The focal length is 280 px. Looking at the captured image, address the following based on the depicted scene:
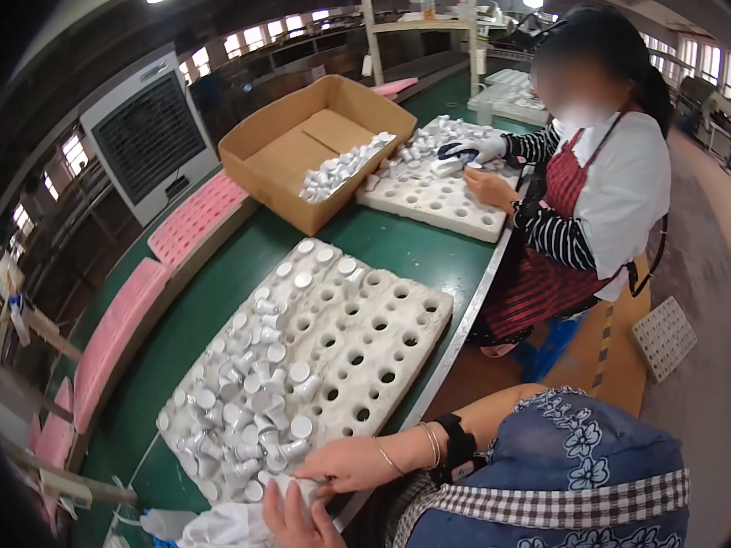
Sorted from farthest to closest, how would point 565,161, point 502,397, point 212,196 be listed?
point 212,196, point 565,161, point 502,397

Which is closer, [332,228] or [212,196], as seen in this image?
[332,228]

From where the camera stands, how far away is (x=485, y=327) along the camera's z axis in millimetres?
629

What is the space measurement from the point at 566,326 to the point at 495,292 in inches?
12.15

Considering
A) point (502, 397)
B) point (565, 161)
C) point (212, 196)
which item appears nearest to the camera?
point (502, 397)

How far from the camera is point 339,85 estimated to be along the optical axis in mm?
775

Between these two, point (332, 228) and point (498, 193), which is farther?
point (332, 228)

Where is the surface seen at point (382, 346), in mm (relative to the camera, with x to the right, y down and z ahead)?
(26, 113, 428)

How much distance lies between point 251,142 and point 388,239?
48.8 centimetres

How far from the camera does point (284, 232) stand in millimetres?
756

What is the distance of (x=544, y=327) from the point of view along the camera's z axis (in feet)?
2.48

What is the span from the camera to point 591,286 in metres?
0.51

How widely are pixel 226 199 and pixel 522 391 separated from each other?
940 mm

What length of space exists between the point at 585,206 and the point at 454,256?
0.978 ft

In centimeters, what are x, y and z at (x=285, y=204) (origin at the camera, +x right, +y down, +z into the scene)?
(-19.2, -16.2, 63.1)

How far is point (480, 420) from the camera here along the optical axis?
0.29 metres

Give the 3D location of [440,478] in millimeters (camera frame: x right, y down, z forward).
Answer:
(89, 263, 279)

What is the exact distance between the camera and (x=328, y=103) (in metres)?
0.84

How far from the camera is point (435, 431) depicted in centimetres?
29.0

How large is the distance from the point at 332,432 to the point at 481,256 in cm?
43.6

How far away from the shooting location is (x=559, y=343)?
0.75m

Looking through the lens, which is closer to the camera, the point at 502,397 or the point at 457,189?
the point at 502,397

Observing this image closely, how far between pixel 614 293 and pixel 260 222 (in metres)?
1.00
